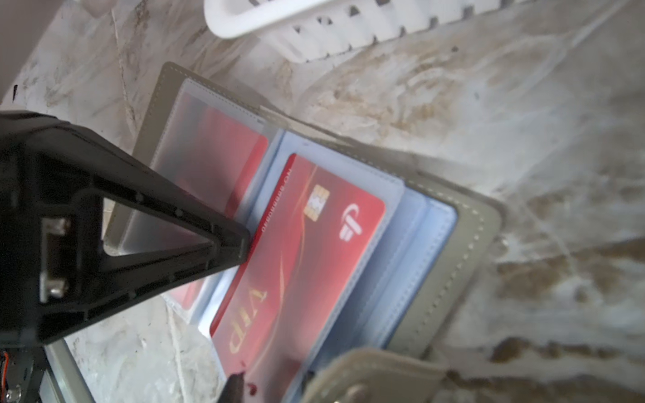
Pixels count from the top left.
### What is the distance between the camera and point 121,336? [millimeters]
174

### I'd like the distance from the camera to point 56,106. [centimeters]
29.1

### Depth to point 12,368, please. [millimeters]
227

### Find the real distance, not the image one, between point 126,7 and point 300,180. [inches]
9.6

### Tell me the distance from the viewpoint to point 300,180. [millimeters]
115

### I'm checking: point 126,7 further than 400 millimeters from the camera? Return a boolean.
false

